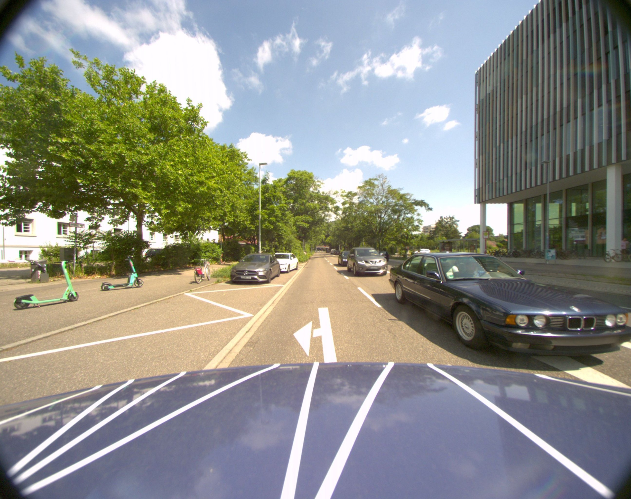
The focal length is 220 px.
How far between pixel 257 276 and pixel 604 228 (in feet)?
94.8

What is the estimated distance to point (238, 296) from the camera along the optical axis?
26.3 feet

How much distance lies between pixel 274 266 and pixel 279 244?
9.74 meters

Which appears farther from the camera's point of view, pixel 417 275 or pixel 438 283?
pixel 417 275

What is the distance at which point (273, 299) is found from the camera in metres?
7.80

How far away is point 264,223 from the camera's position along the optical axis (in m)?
17.8

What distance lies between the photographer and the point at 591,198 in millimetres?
23344

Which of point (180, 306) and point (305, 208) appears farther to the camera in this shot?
point (305, 208)

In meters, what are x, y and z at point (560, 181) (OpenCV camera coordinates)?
(24.76, -7.18, 22.55)

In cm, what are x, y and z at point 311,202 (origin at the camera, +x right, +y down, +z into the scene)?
(-99, -904, 4024)

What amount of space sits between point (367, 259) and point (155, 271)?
1328 centimetres

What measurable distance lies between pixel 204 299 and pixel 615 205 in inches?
1223

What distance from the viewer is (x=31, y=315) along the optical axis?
534 cm

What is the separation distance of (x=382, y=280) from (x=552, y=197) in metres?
35.3

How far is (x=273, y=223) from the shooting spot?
18.8m

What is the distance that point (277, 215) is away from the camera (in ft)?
59.5

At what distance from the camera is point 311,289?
955cm

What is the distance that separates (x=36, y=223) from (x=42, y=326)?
82.7 ft

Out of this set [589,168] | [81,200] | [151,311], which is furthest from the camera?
[589,168]

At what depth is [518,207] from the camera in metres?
40.5

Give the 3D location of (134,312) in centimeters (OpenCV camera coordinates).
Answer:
(-479, 159, 582)

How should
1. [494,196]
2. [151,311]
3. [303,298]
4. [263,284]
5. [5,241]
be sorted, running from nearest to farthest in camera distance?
[151,311] → [303,298] → [263,284] → [5,241] → [494,196]

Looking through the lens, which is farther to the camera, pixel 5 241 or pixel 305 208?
pixel 305 208
